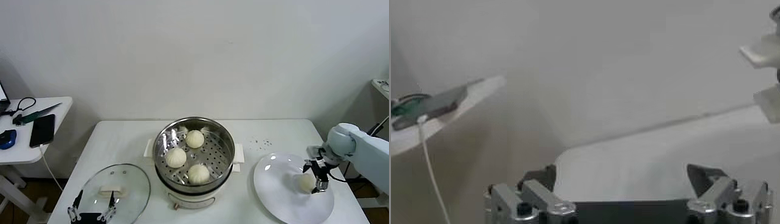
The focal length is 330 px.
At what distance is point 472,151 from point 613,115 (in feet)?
1.21

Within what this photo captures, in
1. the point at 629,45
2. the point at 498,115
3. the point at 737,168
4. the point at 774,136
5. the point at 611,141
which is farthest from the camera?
the point at 498,115

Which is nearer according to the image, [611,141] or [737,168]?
[737,168]

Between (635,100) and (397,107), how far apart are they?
457 millimetres

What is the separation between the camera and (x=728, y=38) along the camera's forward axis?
62.4 centimetres

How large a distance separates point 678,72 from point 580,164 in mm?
276

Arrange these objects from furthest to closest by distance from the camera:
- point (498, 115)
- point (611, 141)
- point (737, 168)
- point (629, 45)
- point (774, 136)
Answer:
point (498, 115)
point (611, 141)
point (629, 45)
point (774, 136)
point (737, 168)

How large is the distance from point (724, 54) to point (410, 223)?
945 millimetres

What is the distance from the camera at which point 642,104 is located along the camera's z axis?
0.71 metres

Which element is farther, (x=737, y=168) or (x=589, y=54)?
(x=589, y=54)

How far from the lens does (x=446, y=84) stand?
782 mm

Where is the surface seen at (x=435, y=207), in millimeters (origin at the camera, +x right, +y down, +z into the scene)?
(-406, 258, 922)

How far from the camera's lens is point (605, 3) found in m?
0.65

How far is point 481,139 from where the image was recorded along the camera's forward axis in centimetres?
81.7

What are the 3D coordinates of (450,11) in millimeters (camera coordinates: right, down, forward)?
(-293, -220, 717)

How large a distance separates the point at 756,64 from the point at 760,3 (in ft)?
1.22

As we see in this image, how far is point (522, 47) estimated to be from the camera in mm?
714

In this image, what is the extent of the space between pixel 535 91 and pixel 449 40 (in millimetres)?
225

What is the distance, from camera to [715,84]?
0.66 m

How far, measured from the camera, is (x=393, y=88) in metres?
0.81

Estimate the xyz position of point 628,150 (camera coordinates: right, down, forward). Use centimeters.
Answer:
(8.8, 7.6, 65.6)

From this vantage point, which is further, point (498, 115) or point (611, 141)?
point (498, 115)

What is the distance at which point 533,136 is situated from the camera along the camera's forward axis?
31.01 inches
